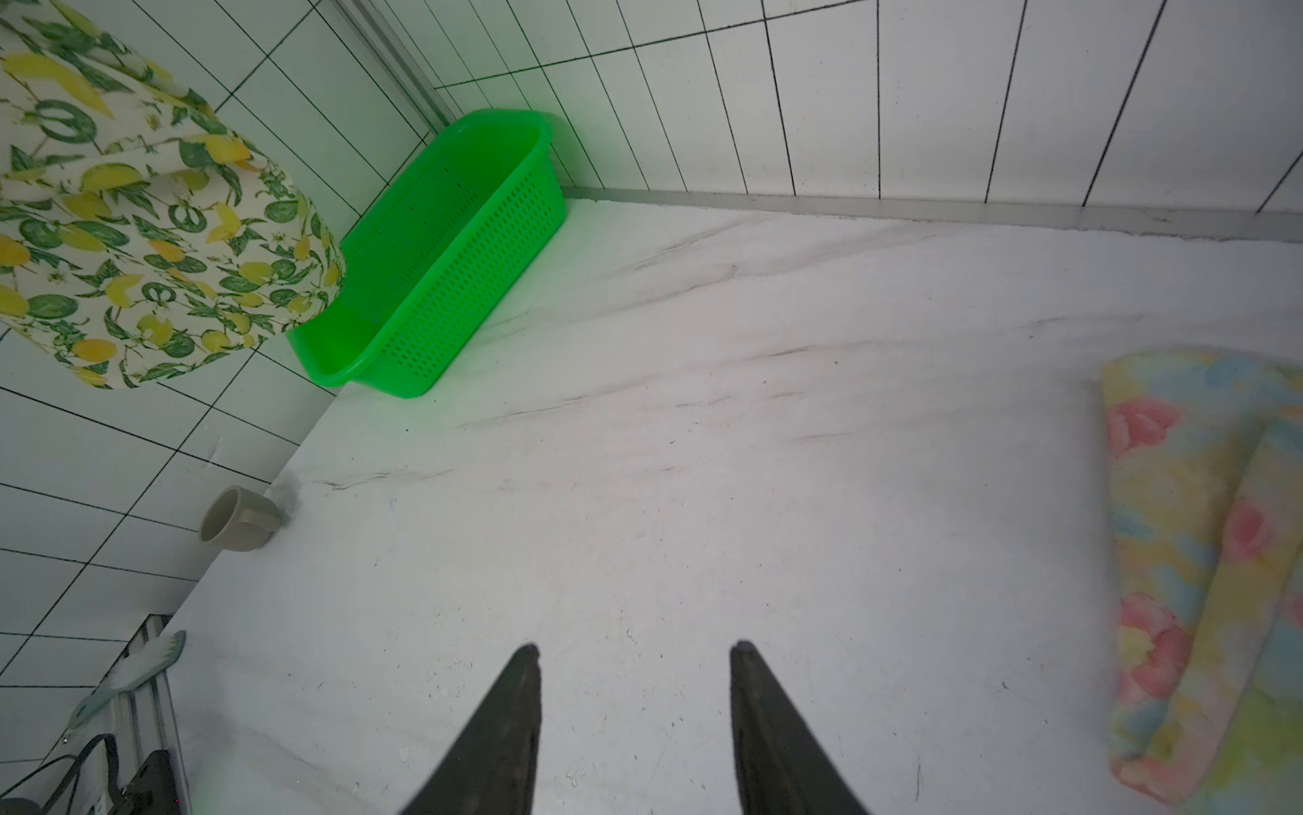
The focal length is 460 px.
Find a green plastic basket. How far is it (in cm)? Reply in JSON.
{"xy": [463, 182], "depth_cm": 66.2}
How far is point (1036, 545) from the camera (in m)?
0.24
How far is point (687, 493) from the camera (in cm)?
33.8
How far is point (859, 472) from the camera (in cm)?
29.4
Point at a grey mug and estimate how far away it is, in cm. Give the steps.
Position in the image: (241, 519)
Edge pixels: (208, 509), (269, 535)
Size in the image = √((269 - 208)² + (535 - 509)²) = 66 px
True size ≈ 7.7 cm
Depth = focal length × true size / size in the image = 460 × 7.7 / 66 = 53.7 cm
